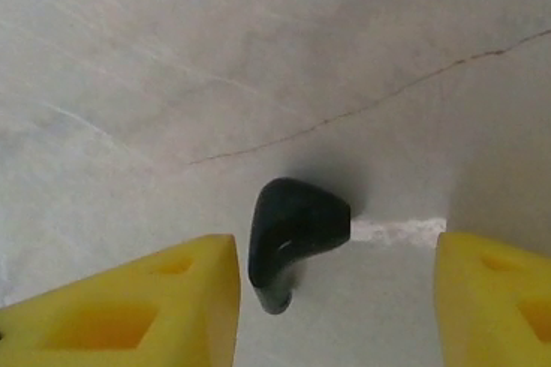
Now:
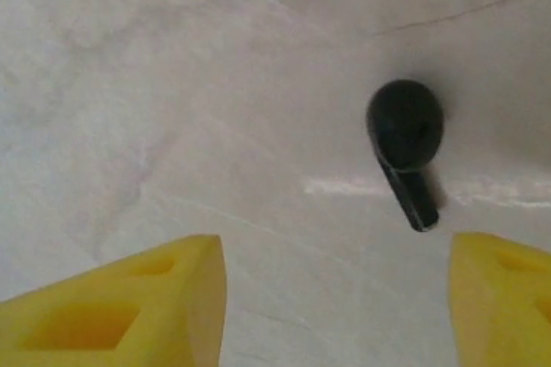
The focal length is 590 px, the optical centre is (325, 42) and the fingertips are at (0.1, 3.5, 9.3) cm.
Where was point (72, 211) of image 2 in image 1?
out of view
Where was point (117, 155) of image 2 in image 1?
out of view
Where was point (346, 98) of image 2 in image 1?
[174, 219]
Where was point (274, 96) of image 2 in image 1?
[112, 217]
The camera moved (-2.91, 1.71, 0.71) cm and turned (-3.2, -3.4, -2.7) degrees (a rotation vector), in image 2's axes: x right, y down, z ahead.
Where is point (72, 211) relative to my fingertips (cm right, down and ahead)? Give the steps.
In image 1: out of view, so can't triangulate
Estimated depth ≈ 17.2 cm
Right of the camera = (x − centre x) × depth / focal length = (72 − 325) × 17.2 / 590 = -7.4 cm
Down from the camera = (y − centre y) × depth / focal length = (211 − 42) × 17.2 / 590 = 4.9 cm
Offset = (right, down, depth) − fingertips = (-7.4, 4.9, 17.2) − (0.1, 3.5, 9.3) = (-7.5, 1.4, 7.9) cm
Between the fingers? no
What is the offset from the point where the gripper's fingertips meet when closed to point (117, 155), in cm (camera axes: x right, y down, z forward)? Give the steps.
In image 1: out of view, so can't triangulate
Estimated depth ≈ 15.2 cm
Right of the camera = (x − centre x) × depth / focal length = (117 − 325) × 15.2 / 590 = -5.4 cm
Down from the camera = (y − centre y) × depth / focal length = (155 − 42) × 15.2 / 590 = 2.9 cm
Offset = (right, down, depth) − fingertips = (-5.4, 2.9, 15.2) − (0.1, 3.5, 9.3) = (-5.5, -0.6, 5.9) cm
Between the fingers? no
